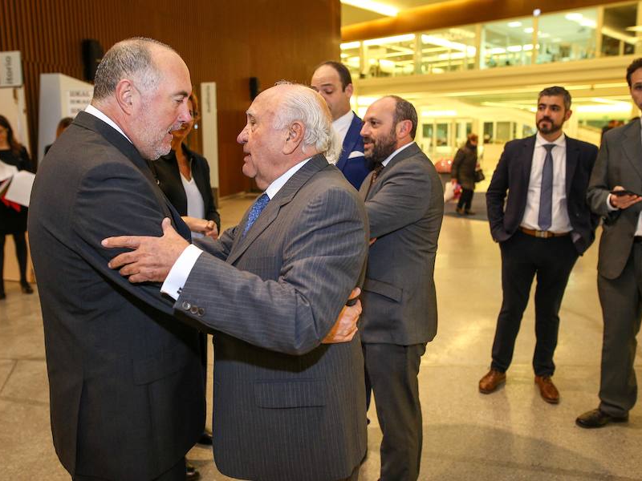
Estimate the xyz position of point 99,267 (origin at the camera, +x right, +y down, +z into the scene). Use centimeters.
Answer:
(-50, 6, 120)

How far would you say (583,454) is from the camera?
2712 millimetres

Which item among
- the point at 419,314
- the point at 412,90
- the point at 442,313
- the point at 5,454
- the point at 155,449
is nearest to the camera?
the point at 155,449

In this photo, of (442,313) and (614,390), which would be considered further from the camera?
(442,313)

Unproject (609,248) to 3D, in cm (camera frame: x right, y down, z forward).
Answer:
(160, 5, 292)

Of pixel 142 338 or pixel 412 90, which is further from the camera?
pixel 412 90

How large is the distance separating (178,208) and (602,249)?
7.77 ft

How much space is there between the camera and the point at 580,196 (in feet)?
10.9

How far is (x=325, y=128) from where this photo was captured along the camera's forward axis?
55.4 inches

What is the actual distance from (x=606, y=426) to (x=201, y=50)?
11793mm

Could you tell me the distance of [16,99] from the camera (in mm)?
5681

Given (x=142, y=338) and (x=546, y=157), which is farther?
(x=546, y=157)

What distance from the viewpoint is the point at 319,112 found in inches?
54.9

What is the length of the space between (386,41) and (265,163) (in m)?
22.0

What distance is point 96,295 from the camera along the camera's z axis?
50.2 inches

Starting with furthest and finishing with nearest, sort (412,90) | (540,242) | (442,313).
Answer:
(412,90), (442,313), (540,242)

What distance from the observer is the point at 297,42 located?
650 inches

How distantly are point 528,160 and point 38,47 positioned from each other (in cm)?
716

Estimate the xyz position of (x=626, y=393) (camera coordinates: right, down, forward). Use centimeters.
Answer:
(174, 87, 299)

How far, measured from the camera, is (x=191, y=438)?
151 centimetres

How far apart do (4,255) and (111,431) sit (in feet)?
17.6

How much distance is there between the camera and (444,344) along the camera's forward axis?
4254 mm

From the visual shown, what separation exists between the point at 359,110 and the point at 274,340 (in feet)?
75.9
